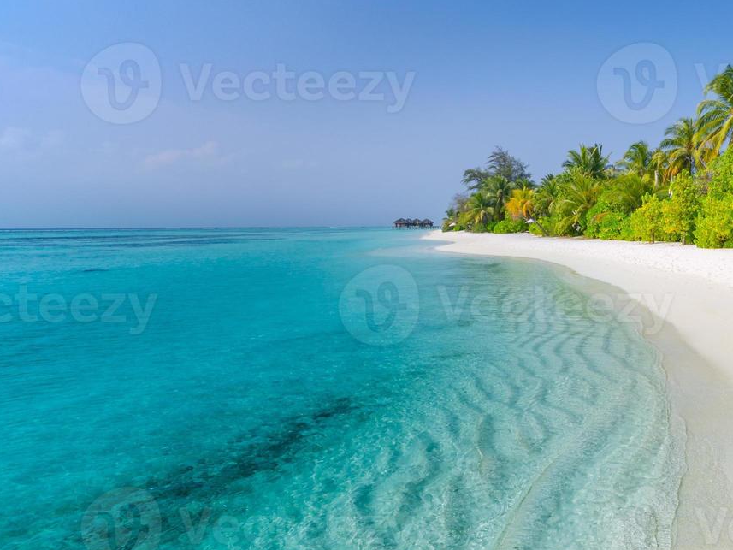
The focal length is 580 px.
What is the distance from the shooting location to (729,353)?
975 centimetres

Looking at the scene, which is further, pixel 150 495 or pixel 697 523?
pixel 150 495

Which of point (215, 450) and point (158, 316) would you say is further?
point (158, 316)

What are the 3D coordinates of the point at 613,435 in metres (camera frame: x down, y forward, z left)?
(1.83, 6.44, -2.82)

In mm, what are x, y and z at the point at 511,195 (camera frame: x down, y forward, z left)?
(-9419, 68235, -17525)

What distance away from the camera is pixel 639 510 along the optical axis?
4.79 m

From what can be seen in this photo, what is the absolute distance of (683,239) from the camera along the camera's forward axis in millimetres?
30556

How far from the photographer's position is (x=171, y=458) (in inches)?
253

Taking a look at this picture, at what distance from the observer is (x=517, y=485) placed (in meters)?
5.38

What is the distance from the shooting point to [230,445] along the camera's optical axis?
6837 millimetres

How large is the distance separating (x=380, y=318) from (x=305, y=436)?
9014 millimetres

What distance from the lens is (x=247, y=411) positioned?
8.12m

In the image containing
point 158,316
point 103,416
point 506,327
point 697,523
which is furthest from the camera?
point 158,316

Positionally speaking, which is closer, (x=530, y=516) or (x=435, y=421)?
(x=530, y=516)

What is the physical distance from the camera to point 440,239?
71.8 m

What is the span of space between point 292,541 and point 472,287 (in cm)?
1852

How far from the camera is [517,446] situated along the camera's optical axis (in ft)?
20.8

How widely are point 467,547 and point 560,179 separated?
181 feet

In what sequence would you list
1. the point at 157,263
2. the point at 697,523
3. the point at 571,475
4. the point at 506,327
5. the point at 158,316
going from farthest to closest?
the point at 157,263 > the point at 158,316 > the point at 506,327 > the point at 571,475 > the point at 697,523

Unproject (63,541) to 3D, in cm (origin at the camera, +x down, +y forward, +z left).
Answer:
(218, 474, 246)

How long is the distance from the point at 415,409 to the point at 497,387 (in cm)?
153

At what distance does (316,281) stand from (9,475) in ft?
72.2

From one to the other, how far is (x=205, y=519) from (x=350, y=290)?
18.6m
